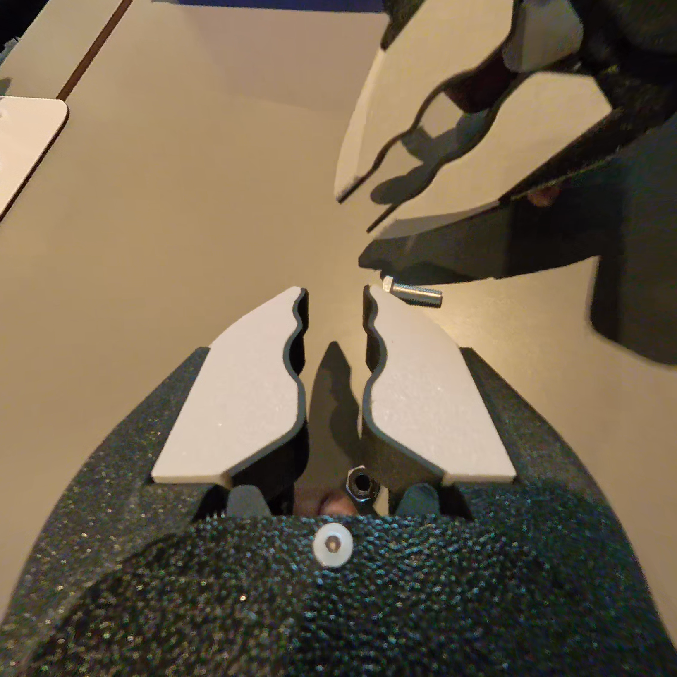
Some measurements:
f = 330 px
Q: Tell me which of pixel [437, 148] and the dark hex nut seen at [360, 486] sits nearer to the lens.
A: The dark hex nut seen at [360, 486]
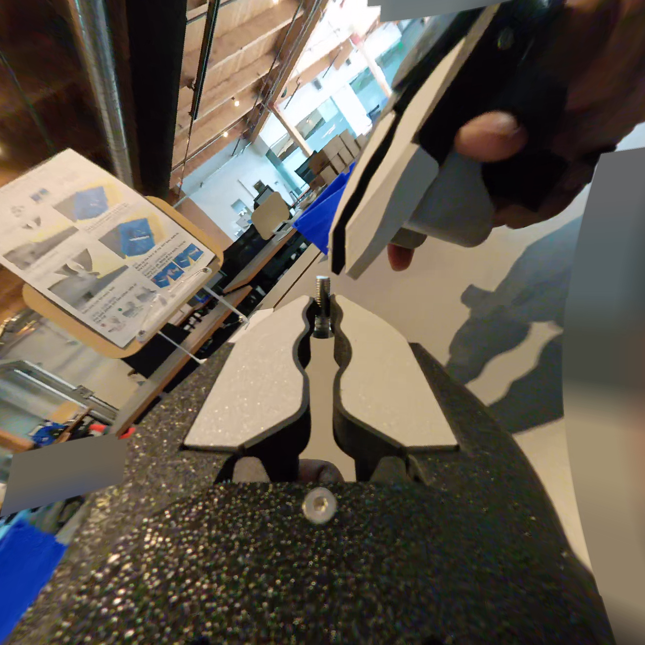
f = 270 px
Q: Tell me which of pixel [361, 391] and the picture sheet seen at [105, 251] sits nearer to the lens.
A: Pixel [361, 391]
